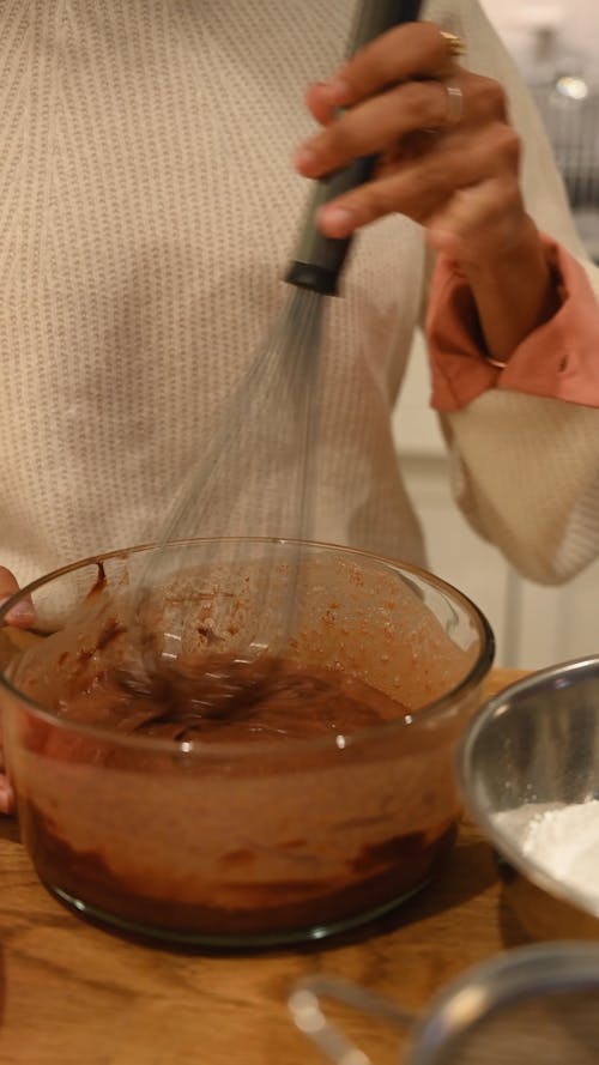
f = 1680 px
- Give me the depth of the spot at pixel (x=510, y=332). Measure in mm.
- 1015 mm
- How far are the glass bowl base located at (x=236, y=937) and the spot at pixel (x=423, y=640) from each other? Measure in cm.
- 19.9 cm
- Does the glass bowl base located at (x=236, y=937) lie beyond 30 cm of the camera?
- yes
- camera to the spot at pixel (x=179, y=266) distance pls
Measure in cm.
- 102.0 cm
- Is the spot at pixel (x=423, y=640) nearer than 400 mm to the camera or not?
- no
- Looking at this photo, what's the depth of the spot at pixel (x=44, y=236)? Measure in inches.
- 39.3 in
